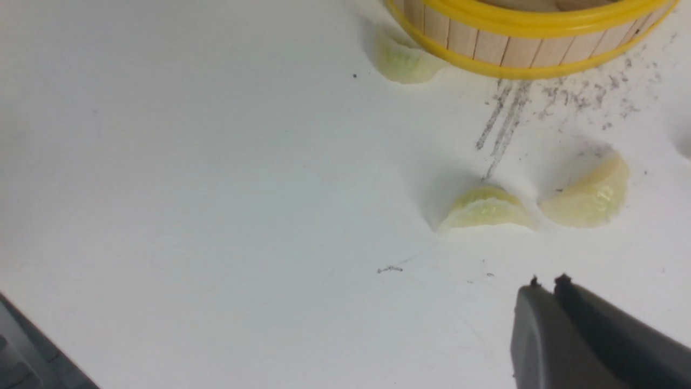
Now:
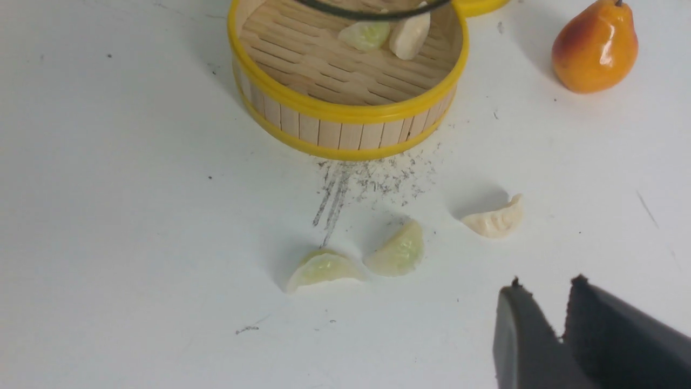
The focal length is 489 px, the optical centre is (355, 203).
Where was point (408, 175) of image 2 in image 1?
[618, 83]
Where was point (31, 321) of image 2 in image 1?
[173, 232]
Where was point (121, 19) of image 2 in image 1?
out of view
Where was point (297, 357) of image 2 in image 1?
[444, 311]
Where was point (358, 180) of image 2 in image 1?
[544, 88]
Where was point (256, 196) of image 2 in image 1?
[408, 105]
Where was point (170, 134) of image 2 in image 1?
[311, 16]
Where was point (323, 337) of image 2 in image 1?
[477, 293]
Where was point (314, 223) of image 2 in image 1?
[477, 146]
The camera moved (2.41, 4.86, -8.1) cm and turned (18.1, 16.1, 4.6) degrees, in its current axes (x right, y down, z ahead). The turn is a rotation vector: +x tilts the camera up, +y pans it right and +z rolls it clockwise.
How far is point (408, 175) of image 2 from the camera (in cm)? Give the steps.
In image 1: (618, 83)
Lens distortion: small
Without the rotation = (618, 83) rotated by (-18.1, -16.1, -4.6) degrees = (452, 232)
Shift in y = 232 − 175 = 57 px
Pixels from centre = 232 − 203 = 29 px
Depth = (focal length × move down − pixels from centre × move ahead) ÷ shift = (489 × 4.86 − 29 × (-8.1)) ÷ 57 = (2376.54 − (-234.9)) ÷ 57 = 2611.44 ÷ 57 = 45.8 cm
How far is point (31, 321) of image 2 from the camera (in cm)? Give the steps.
In image 1: (173, 232)
Lens distortion: small
Without the rotation = (173, 232) rotated by (-18.1, -16.1, -4.6) degrees = (-23, 443)
Shift in y = 443 − 321 = 122 px
Pixels from centre = 443 − 203 = 240 px
Depth = (focal length × move down − pixels from centre × move ahead) ÷ shift = (489 × 4.86 − 240 × (-8.1)) ÷ 122 = (2376.54 − (-1944)) ÷ 122 = 4320.54 ÷ 122 = 35.4 cm
